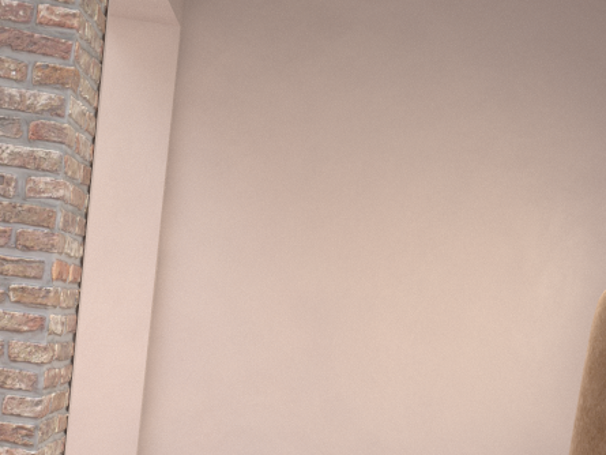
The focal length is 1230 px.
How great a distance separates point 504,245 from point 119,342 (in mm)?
1884

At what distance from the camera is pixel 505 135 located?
6.02m

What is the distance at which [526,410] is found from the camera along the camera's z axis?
5939 millimetres

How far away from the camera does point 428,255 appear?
236 inches

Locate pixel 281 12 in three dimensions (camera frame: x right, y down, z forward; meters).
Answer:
(-0.08, -0.97, 6.06)

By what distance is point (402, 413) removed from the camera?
5.94m

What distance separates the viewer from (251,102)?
19.8ft

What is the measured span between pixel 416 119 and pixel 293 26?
0.70 metres

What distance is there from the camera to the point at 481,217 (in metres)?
6.00

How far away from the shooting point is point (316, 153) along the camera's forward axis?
6.02 meters

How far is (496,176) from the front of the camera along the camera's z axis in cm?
601

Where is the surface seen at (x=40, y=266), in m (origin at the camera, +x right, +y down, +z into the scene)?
(-0.74, 0.12, 3.66)

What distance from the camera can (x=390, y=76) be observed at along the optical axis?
6040mm

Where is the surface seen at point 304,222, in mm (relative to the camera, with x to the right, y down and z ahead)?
(11, -15, 6000)

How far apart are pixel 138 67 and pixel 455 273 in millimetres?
1729

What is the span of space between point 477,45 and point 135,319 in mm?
2064

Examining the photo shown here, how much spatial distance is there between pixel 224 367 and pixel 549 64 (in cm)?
212

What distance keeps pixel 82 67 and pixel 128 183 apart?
212 cm
